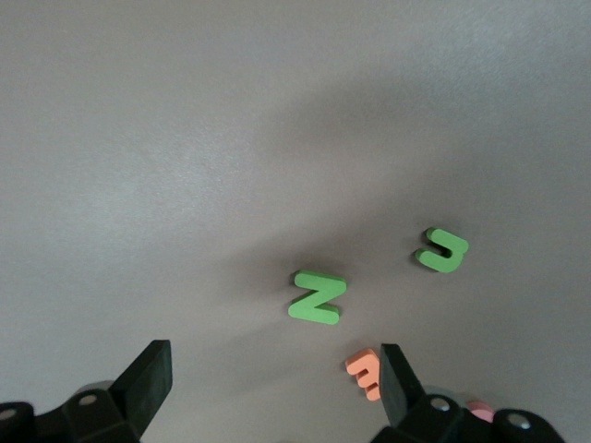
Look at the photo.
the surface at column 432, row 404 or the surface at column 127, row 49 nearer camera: The surface at column 432, row 404
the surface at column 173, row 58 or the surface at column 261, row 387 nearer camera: The surface at column 173, row 58
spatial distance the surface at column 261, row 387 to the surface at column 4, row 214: 0.196 m
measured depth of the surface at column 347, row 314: 0.229 m
